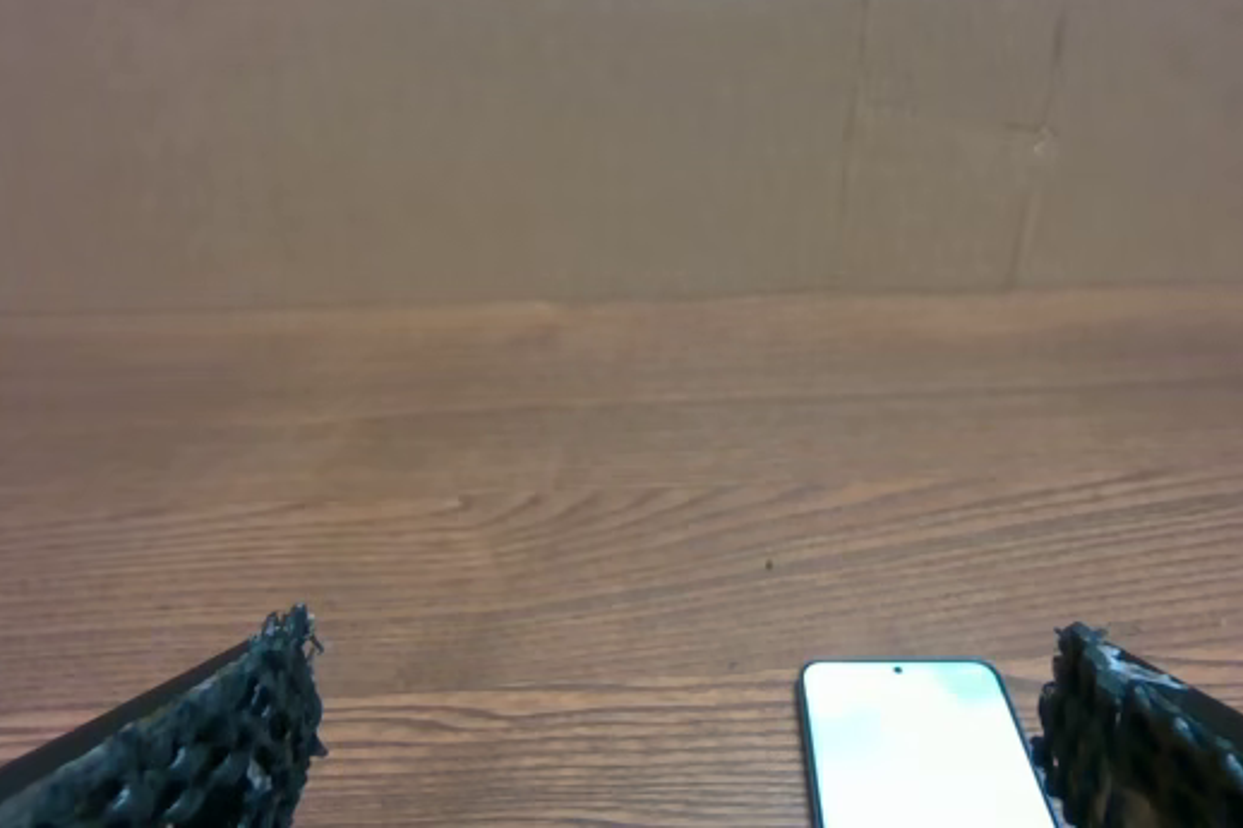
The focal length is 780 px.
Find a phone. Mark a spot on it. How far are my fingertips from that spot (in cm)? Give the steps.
Where the fingertips would meet: at (683, 673), depth ≈ 9.5 cm
Phone: at (915, 742), depth ≈ 27.4 cm
Ahead = object depth − fingertip depth = 27.4 − 9.5 = 17.9 cm
Right of the fingertips ≈ 8.0 cm
Down from the fingertips ≈ 8.8 cm
Straight-line distance = √(ahead² + right² + down²) = √(17.9² + 8.0² + 8.8²) = 21.5 cm
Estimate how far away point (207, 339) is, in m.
0.57
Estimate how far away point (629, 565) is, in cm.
35.7
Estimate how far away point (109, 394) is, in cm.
49.9
